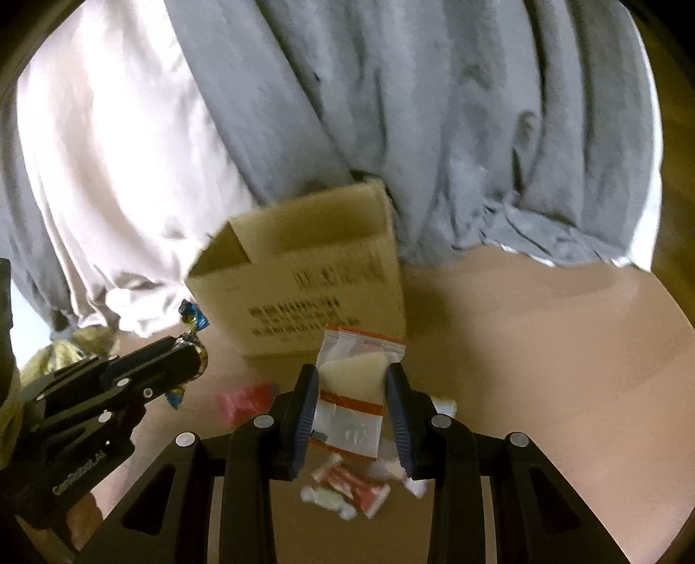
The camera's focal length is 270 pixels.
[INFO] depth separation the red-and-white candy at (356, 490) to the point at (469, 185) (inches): 5
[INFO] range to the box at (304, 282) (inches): 10
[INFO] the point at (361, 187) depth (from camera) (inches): 13
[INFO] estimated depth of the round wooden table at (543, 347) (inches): 10
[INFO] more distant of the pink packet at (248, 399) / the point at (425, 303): point at (425, 303)
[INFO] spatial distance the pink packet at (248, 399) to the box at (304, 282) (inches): 6
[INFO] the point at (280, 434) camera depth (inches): 3
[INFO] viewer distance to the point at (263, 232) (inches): 15
